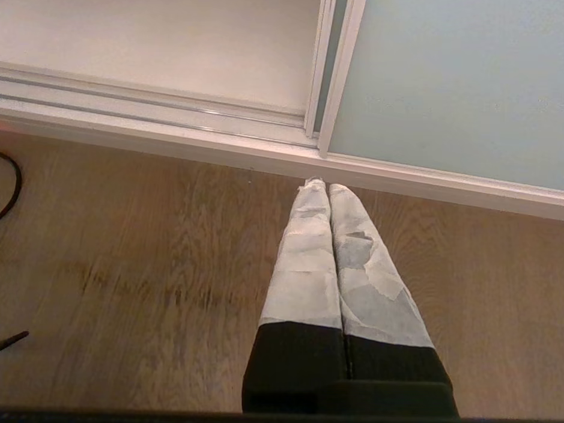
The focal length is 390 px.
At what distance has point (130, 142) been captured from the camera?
2.644 feet

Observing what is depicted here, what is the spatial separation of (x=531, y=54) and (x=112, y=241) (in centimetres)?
73.8

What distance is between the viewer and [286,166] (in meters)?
0.80

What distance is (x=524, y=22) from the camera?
17.20 inches

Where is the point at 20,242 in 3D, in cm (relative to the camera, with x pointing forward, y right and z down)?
(73.8, -49.2, 5.9)

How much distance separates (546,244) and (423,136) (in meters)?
0.40

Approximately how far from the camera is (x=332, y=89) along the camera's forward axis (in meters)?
0.58

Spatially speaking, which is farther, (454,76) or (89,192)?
(89,192)

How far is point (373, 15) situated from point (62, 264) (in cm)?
66.9

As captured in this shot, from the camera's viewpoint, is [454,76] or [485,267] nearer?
[454,76]

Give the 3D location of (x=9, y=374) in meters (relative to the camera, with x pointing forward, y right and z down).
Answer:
(0.649, -0.454, 0.271)

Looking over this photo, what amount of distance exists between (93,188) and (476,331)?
2.618 feet

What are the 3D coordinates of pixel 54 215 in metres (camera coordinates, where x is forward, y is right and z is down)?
(0.763, -0.442, 0.008)

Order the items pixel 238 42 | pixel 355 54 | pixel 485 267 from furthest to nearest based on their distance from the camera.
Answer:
pixel 238 42
pixel 485 267
pixel 355 54

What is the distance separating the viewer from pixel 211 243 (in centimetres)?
75.5

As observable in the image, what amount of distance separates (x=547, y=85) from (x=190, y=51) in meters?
0.66

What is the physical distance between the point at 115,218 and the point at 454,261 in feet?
2.23

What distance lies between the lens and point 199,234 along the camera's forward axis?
76.2 cm

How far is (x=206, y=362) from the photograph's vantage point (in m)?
0.67

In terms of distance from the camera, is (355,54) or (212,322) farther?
(212,322)

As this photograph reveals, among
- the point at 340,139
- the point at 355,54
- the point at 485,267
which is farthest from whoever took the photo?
the point at 485,267

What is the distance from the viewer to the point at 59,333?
678mm

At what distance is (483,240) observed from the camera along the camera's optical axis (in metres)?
0.79
